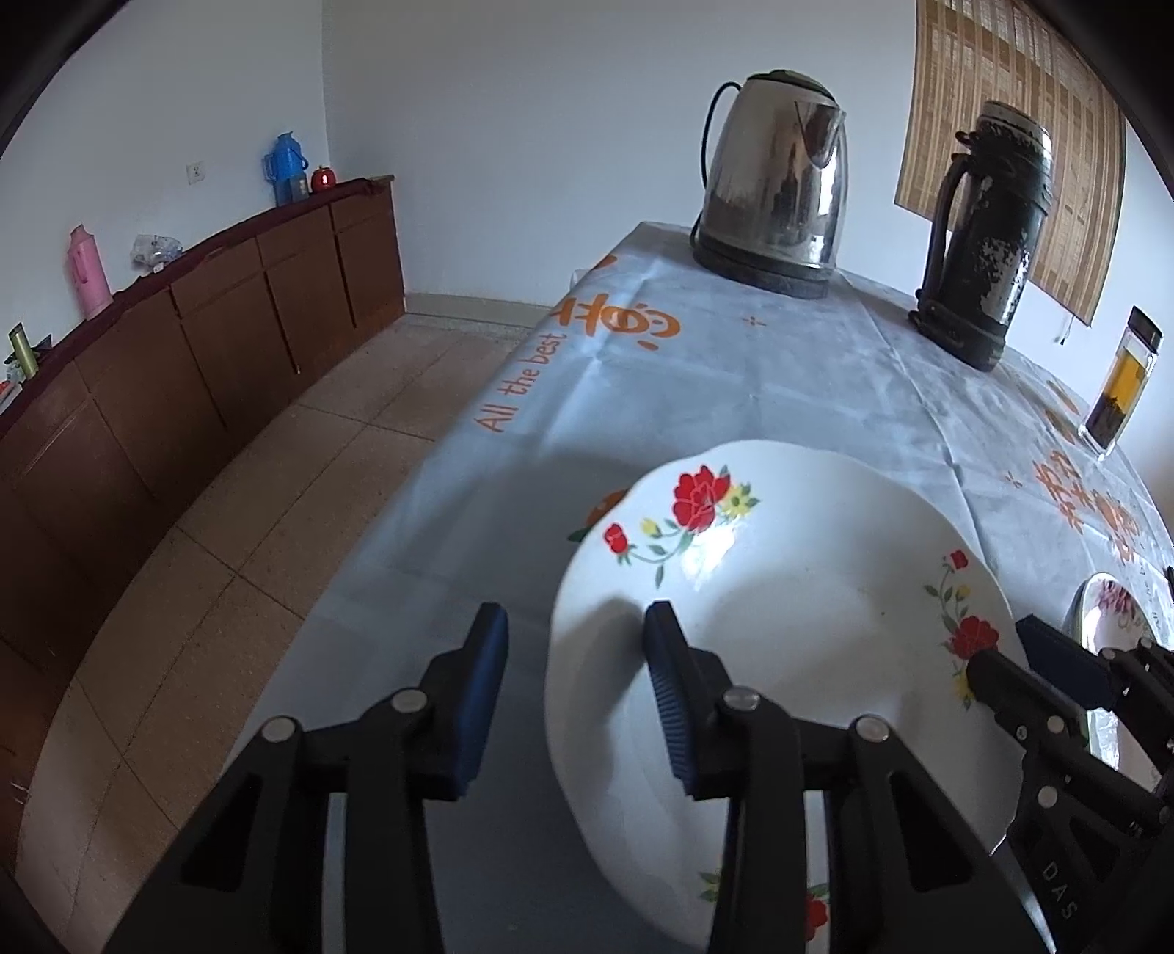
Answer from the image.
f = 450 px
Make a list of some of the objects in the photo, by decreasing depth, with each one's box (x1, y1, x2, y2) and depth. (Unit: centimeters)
- brown wooden cabinet: [332, 192, 404, 339]; 159.7 cm
- brown wooden cabinet: [267, 233, 360, 388]; 145.0 cm
- red round container: [311, 167, 337, 193]; 138.1 cm
- brown wooden cabinet: [182, 274, 298, 446]; 121.0 cm
- stainless steel electric kettle: [693, 70, 847, 298]; 32.8 cm
- small floral dish: [545, 441, 1026, 950]; 14.9 cm

